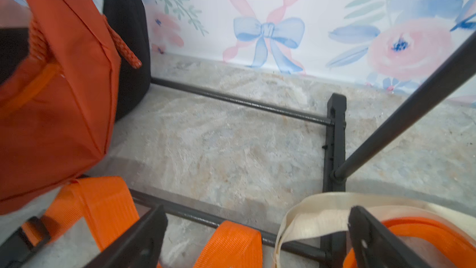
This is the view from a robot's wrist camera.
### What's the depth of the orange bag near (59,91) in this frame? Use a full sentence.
The distance from the camera to the orange bag near (59,91) is 24.2cm.

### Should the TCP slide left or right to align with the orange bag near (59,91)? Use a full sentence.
The orange bag near (59,91) is positioned to the gripper's left.

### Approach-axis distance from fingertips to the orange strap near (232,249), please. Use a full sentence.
Only counting the approach direction, the orange strap near (232,249) is forward of the fingertip plane by 5.7cm.

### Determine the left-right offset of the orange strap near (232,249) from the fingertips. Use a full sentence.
The sideways correction needed to align the end effector with the orange strap near (232,249) is 3.2cm to the left.

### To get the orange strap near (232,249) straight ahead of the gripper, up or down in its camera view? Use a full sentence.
To point straight at the orange strap near (232,249), the robot's hand shifts in its camera picture down.

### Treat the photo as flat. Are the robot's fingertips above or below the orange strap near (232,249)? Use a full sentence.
The robot's fingertips appear above the orange strap near (232,249) in the photo.

